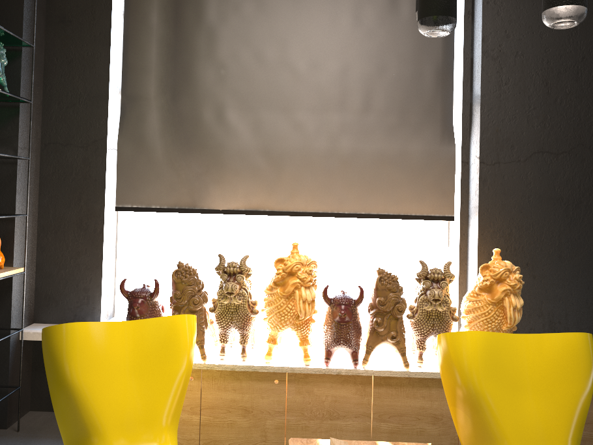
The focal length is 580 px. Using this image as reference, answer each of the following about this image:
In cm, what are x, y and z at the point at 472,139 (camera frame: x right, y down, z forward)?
(110, -52, 360)

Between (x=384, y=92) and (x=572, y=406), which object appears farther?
(x=384, y=92)

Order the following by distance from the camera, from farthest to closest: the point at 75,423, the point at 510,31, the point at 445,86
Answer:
the point at 445,86 > the point at 510,31 > the point at 75,423

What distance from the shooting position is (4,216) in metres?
3.11

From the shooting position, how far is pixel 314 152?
12.1 feet

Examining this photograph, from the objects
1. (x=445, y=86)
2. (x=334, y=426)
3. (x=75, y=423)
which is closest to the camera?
(x=75, y=423)

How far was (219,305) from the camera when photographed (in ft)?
10.3

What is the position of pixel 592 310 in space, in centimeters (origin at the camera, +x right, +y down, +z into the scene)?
(175, 52, 350)

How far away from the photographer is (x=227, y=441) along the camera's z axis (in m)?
3.14

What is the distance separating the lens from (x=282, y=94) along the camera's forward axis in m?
3.67

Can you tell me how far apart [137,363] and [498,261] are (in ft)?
6.13

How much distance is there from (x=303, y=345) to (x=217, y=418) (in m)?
0.60

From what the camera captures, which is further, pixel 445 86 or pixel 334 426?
pixel 445 86

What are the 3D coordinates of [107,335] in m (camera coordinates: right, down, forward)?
(-0.79, 0.47, 2.42)

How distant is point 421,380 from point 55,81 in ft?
9.49

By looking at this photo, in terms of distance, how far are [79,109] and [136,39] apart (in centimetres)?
59

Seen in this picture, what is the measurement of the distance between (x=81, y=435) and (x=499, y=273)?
209cm

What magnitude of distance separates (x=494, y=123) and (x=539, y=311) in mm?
1151

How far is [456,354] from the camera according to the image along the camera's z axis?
2.43 metres

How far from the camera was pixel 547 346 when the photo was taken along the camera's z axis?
8.11 ft

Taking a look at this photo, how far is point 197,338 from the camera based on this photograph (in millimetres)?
3097

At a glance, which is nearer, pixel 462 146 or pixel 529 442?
pixel 529 442

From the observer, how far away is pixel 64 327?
231 cm
